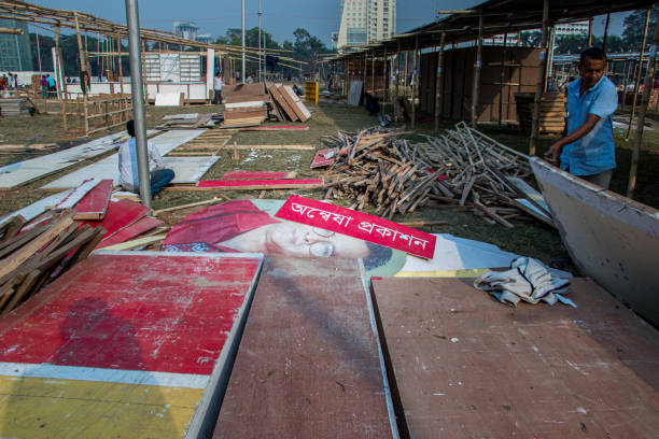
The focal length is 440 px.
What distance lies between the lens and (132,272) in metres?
3.28

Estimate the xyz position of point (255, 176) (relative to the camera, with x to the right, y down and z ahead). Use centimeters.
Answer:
(-152, -88, 906)

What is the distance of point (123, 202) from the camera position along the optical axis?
608 cm

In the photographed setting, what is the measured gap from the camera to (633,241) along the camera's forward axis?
2764 millimetres

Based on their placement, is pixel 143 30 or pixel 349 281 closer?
pixel 349 281

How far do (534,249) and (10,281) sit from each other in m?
5.28

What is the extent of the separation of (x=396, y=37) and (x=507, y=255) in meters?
14.8

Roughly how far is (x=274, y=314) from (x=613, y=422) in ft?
5.92

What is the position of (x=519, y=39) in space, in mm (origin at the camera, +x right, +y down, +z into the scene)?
(8478, -8046, 19594)

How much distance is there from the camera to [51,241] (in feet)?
11.5

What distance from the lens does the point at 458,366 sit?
7.43 feet

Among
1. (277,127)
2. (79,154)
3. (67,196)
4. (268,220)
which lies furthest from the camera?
(277,127)

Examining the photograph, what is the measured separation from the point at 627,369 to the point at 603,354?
0.14 metres

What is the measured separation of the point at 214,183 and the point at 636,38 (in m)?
86.9

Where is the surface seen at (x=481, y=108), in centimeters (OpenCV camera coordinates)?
(617, -452, 1780)

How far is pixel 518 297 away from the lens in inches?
114

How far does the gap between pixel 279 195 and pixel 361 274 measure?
4.71 m

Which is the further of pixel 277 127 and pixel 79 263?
pixel 277 127

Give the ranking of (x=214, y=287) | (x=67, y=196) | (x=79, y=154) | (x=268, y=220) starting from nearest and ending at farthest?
(x=214, y=287) → (x=268, y=220) → (x=67, y=196) → (x=79, y=154)

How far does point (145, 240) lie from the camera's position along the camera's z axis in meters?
5.19

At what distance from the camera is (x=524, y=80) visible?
17844mm

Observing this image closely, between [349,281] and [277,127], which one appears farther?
[277,127]

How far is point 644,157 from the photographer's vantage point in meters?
10.7
